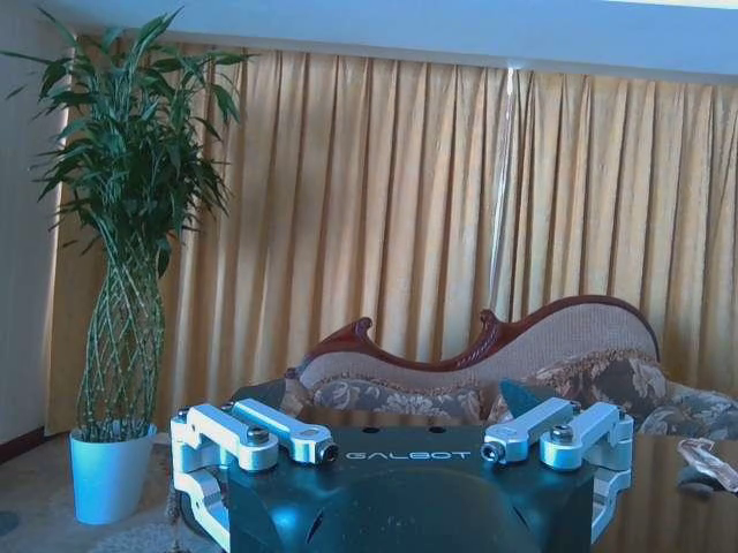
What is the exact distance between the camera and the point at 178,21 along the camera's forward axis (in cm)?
227.7

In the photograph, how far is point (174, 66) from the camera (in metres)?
2.01

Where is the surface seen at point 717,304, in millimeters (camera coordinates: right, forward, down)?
(2048, 2656, 131)

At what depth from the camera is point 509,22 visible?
204.4 cm

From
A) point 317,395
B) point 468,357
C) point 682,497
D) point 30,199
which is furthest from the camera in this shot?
point 30,199

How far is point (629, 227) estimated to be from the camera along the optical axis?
2.65 metres

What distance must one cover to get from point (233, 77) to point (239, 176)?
1.891 feet

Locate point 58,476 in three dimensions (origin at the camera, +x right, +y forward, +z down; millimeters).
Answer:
(-1525, 2200, 948)

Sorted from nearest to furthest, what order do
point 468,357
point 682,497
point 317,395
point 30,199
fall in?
point 682,497 → point 317,395 → point 468,357 → point 30,199

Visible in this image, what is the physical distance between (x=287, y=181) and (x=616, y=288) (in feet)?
6.61

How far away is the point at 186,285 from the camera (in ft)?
8.55

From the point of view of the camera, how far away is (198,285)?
2622mm

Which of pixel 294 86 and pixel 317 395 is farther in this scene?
pixel 294 86

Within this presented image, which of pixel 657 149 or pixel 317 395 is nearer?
pixel 317 395

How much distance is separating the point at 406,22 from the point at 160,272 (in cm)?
165.0

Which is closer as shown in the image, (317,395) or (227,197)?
(317,395)

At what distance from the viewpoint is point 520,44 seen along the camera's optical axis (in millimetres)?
2241

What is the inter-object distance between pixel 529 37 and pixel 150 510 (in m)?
2.77

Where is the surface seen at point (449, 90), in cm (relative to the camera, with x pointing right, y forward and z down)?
(45.5, 262.3, -111.5)

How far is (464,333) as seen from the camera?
260.2 centimetres

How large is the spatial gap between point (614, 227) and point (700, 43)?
97.6cm

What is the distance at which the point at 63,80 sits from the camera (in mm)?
2251

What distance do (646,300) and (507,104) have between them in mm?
1405
